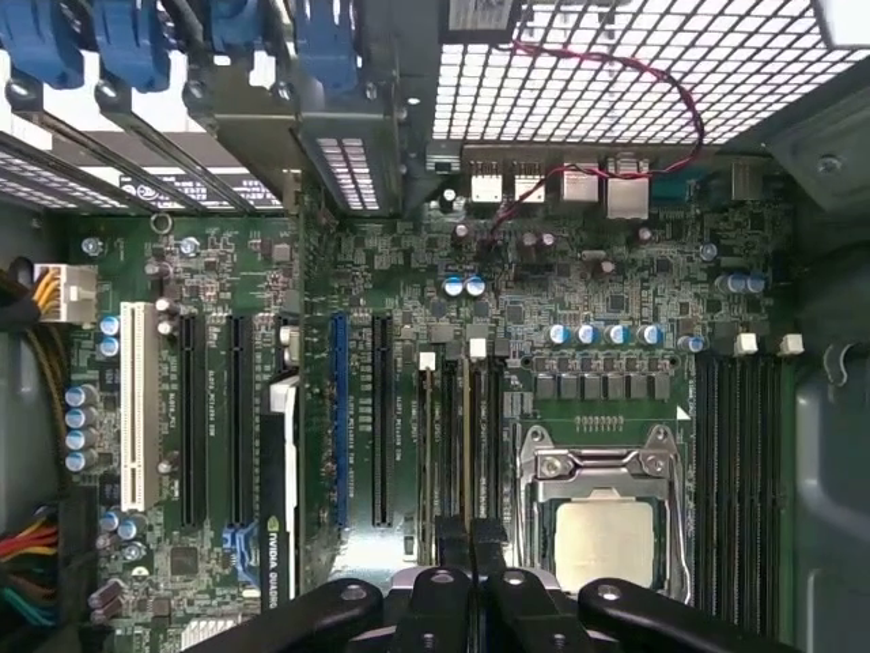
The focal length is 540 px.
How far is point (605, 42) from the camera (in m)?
0.127
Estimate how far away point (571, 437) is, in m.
0.239
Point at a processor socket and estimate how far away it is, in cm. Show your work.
Location: (600, 536)
Edges: (519, 515), (684, 513)
Span in pixels = √((684 − 519)² + (515 − 513)²) = 165 px
Real span ≈ 7.3 cm
Depth = focal length × real span / span in pixels = 540 × 7.3 / 165 = 23.9 cm
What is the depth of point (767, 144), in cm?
19.6
